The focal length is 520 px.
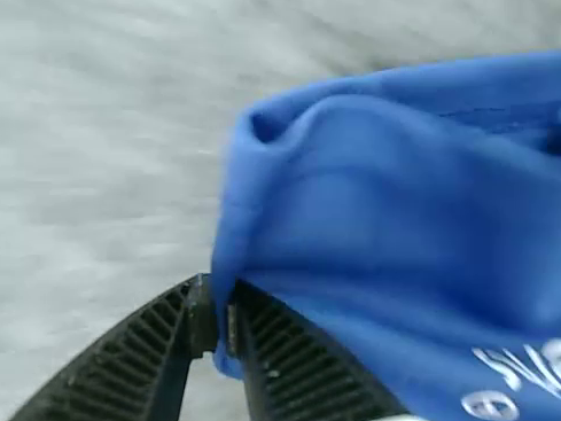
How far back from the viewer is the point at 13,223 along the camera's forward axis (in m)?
0.152

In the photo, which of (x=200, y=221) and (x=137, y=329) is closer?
(x=137, y=329)

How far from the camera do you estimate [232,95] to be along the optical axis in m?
0.144

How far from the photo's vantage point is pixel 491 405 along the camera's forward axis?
17.0cm

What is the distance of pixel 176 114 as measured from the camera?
0.144 metres

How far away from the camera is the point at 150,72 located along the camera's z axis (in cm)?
14.0

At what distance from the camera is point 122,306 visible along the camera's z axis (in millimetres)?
166

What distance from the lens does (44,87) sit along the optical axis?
13.8 centimetres

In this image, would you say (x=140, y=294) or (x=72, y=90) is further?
(x=140, y=294)

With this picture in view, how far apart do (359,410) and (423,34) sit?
0.332 feet

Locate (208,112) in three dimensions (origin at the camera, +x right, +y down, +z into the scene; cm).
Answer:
(-2.0, -2.7, 14.5)

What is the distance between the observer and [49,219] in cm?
15.3

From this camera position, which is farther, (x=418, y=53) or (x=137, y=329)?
(x=418, y=53)

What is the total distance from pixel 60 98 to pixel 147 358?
3.19 inches

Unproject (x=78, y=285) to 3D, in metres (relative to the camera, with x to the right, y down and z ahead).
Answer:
(-0.064, 0.024, 0.162)

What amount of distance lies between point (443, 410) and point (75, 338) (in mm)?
119

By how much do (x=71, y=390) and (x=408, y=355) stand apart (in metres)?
0.107

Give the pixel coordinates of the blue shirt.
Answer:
(426,235)
